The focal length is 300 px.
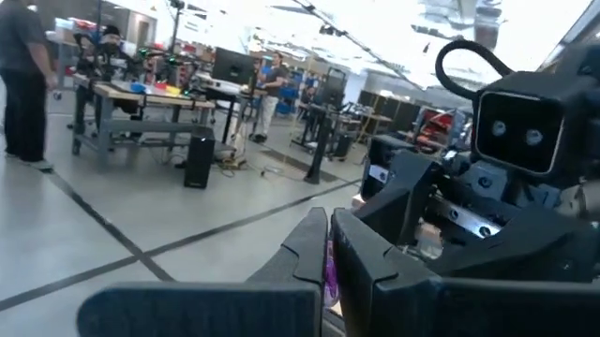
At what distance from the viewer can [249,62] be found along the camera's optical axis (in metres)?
3.924

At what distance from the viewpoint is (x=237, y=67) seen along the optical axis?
3.904 metres

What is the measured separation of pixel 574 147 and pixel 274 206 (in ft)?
10.888

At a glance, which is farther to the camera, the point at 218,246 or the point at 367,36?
the point at 367,36

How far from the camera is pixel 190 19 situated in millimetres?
5164

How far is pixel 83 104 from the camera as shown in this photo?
128.26 inches

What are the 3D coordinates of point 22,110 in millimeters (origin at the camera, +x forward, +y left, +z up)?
(2686, 2501, 538)

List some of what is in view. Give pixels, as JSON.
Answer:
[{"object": "purple trinket", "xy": [330, 267]}]

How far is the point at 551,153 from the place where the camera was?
0.502 ft

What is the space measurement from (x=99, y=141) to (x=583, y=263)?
354.8 cm

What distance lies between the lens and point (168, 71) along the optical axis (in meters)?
3.584

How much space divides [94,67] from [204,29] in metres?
2.551

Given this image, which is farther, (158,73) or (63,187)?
(158,73)

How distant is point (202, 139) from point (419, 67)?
4046 mm

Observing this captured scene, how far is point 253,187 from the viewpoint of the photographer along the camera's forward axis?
3769 millimetres

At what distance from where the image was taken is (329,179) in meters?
4.965

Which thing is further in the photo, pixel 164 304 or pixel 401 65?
pixel 401 65

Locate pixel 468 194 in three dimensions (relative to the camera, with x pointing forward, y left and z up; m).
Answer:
(0.183, -0.101, -0.014)
